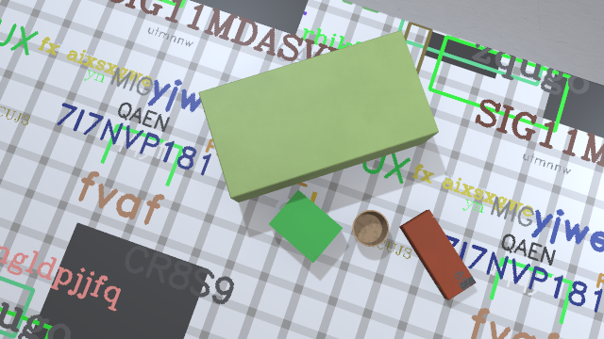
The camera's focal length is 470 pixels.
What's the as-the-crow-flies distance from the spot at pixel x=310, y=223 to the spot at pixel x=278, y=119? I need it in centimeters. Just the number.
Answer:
9.4
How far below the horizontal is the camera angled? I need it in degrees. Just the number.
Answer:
82
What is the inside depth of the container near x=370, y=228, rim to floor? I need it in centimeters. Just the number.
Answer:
1.8
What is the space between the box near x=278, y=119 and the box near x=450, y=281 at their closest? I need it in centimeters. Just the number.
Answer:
5.9
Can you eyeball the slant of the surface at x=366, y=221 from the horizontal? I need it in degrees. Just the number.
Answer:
0
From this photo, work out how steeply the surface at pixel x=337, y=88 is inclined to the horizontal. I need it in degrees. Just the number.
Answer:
0
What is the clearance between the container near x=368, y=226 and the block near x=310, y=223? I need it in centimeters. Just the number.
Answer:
0.9
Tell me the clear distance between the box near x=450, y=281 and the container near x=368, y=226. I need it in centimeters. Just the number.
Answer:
1.3
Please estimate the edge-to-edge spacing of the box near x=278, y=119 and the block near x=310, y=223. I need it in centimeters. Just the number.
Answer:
0.8
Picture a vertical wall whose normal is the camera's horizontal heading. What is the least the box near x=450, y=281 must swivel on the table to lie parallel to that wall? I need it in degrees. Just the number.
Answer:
59
